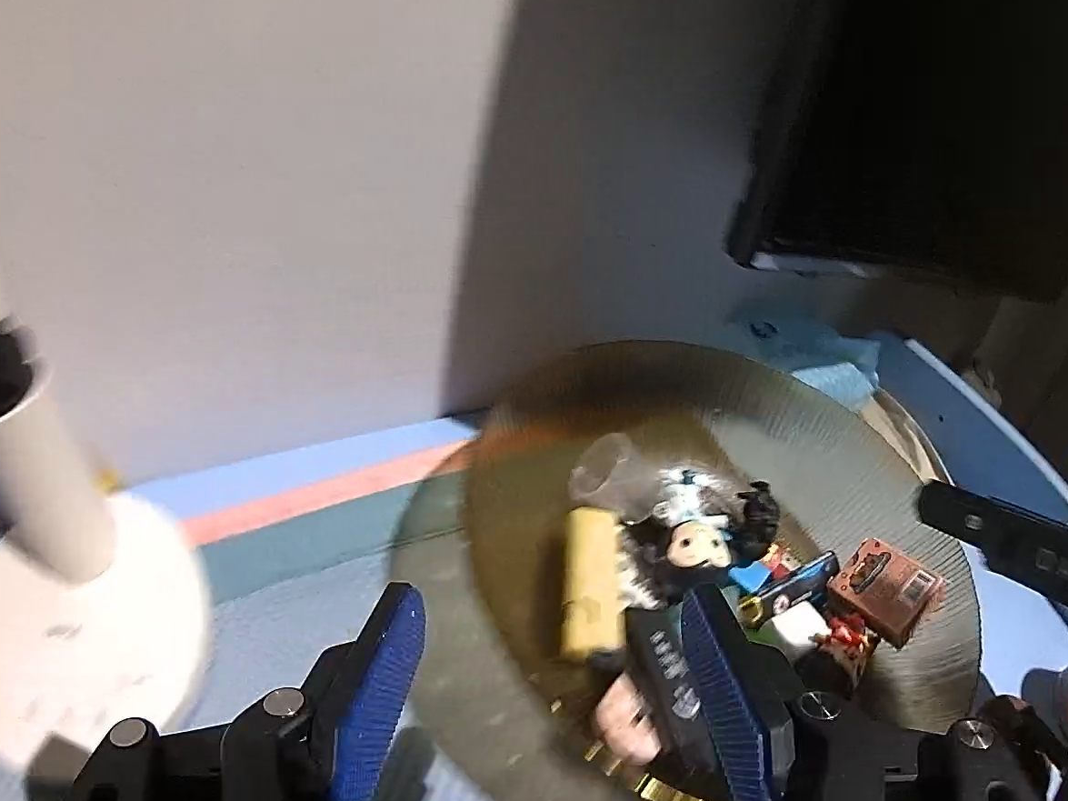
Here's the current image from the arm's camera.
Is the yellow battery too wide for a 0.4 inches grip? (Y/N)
Y

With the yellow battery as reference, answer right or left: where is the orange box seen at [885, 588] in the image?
right

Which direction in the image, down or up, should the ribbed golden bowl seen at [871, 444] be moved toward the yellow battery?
down

